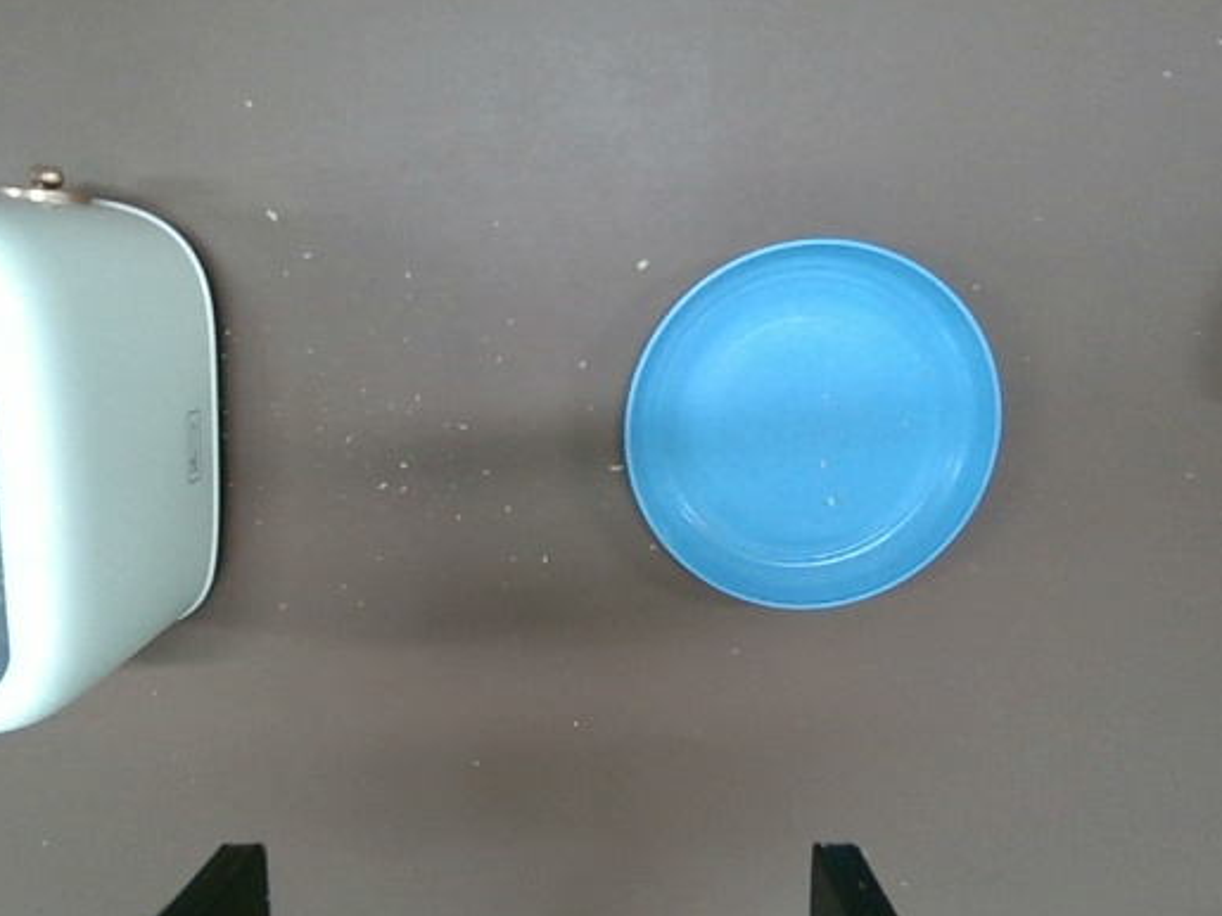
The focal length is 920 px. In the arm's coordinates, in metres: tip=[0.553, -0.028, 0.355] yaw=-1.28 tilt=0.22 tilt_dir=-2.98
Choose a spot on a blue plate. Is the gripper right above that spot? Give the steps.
Blue plate: at (812, 416)
Spot straight below the gripper: (600, 427)
Offset right in the image ≈ 0.117 m
Offset up in the image ≈ 0.006 m
Image right, in the arm's axes = (cos(yaw), sin(yaw)) = (cos(-1.28), sin(-1.28)) = (0.287, -0.958)
Image up, in the arm's axes = (-sin(yaw), cos(yaw)) = (0.958, 0.287)
Move = offset right · image right + offset up · image up = 0.117 · (0.287, -0.958) + 0.006 · (0.958, 0.287) = (0.039, -0.110) m
Goal = tip + move = (0.553, -0.028) + (0.039, -0.110) = (0.592, -0.138) m
Distance to move = √(0.039² + (-0.110)²) = 0.117 m
Lined up (within 0.02 m)? 0.117 ≥ 0.02, so no
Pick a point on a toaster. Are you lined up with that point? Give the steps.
Toaster: at (27, 350)
Spot straight below the gripper: (600, 427)
Offset right in the image ≈ -0.211 m
Offset up in the image ≈ 0.068 m
Image right, in the arm's axes = (cos(yaw), sin(yaw)) = (cos(-1.28), sin(-1.28)) = (0.287, -0.958)
Image up, in the arm's axes = (-sin(yaw), cos(yaw)) = (0.958, 0.287)
Move = offset right · image right + offset up · image up = -0.211 · (0.287, -0.958) + 0.068 · (0.958, 0.287) = (0.005, 0.222) m
Goal = tip + move = (0.553, -0.028) + (0.005, 0.222) = (0.558, 0.194) m
Distance to move = √(0.005² + 0.222²) = 0.222 m
Lined up (within 0.02 m)? 0.222 ≥ 0.02, so no
